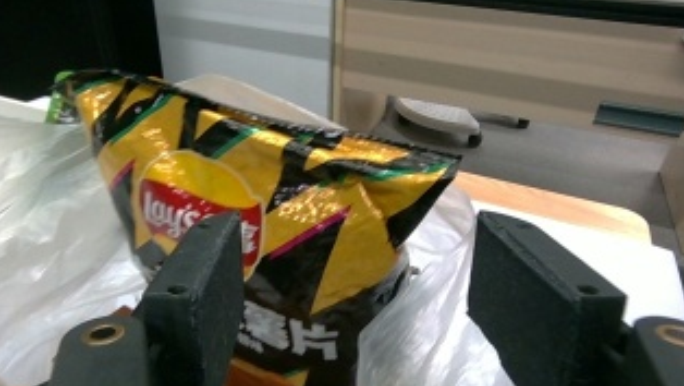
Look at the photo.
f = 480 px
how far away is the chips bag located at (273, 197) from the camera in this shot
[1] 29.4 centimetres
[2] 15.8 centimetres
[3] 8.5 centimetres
2
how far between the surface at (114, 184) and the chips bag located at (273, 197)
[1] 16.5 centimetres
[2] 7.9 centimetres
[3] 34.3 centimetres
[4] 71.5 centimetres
2
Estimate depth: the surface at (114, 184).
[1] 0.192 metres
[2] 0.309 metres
1
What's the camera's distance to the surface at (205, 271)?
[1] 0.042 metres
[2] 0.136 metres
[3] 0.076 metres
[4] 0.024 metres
3
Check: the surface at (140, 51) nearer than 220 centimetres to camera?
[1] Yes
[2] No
1
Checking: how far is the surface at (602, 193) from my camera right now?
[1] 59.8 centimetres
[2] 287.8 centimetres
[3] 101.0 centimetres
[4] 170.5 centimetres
4
